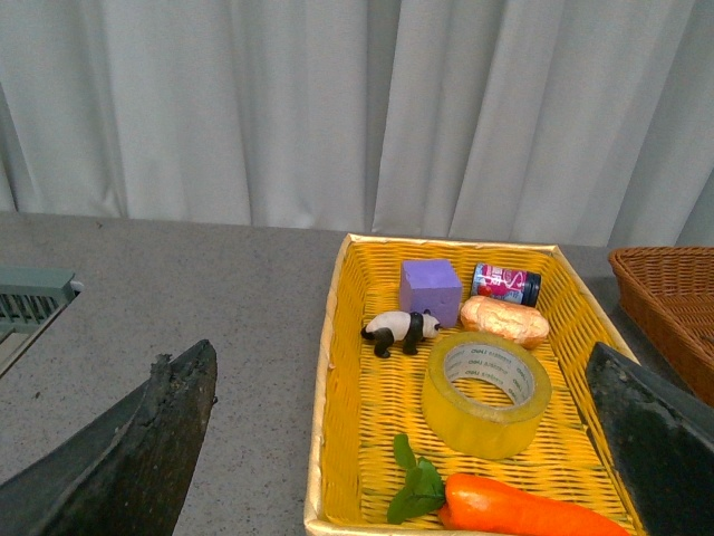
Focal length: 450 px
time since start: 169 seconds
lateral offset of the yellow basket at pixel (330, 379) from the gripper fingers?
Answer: Left 0.032 m
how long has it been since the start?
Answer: it's been 169 seconds since the start.
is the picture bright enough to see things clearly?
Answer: yes, the scene is evenly lit and the objects are easy to make out.
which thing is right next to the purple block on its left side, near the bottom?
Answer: a black and white toy animal is next to the purple block.
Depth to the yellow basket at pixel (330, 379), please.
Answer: 0.383 m
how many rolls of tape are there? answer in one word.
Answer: one
